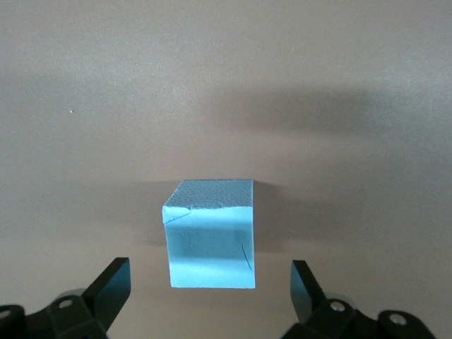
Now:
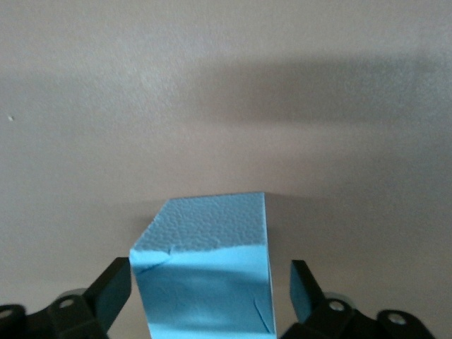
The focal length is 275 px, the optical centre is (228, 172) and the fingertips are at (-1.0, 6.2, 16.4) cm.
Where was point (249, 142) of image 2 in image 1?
[245, 143]
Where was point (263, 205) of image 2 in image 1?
[251, 187]
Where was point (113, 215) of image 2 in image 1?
[139, 189]
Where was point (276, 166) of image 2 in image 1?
[263, 162]
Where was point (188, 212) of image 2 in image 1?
[199, 188]
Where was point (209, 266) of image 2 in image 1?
[214, 218]
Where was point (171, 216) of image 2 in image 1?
[187, 190]
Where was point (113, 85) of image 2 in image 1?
[151, 94]
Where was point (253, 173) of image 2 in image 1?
[246, 165]
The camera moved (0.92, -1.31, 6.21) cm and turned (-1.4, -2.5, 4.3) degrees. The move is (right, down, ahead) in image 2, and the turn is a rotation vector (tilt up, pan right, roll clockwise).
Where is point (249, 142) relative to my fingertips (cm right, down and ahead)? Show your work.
In image 1: (245, 143)
Lens distortion: small
With the camera's turn undone = (245, 143) rotated by (1.4, 2.5, -4.3) degrees = (255, 134)
Disparity in y = 134 - 142 = -8 px, too small to triangulate
Depth by eye ≈ 15.6 cm
Right of the camera = (x - centre x) * depth / focal length = (249 - 228) * 15.6 / 275 = 1.2 cm
Down from the camera = (y - centre y) * depth / focal length = (142 - 172) * 15.6 / 275 = -1.7 cm
Offset = (right, down, depth) - fingertips = (1.2, -1.7, 15.6) - (-1.0, 6.2, 16.4) = (2.2, -7.9, -0.8) cm
Between the fingers? no
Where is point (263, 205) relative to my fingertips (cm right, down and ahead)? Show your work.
In image 1: (251, 187)
Lens distortion: small
With the camera's turn undone = (251, 187) rotated by (1.4, 2.5, -4.3) degrees = (264, 178)
Disparity in y = 178 - 205 = -27 px
Pixels from centre = 178 - 172 = 6 px
Depth = (focal length * move down - pixels from centre * move ahead) / disparity = (275 * (-1.31) - 6 * 6.21) / (-27) = (-360.25 - 37.26) / (-27) = -397.51 / (-27) = 14.7 cm
Right of the camera = (x - centre x) * depth / focal length = (263 - 228) * 14.7 / 275 = 1.9 cm
Down from the camera = (y - centre y) * depth / focal length = (205 - 172) * 14.7 / 275 = 1.8 cm
Offset = (right, down, depth) - fingertips = (1.9, 1.8, 14.7) - (-1.0, 6.2, 16.4) = (2.9, -4.4, -1.7) cm
Between the fingers? no
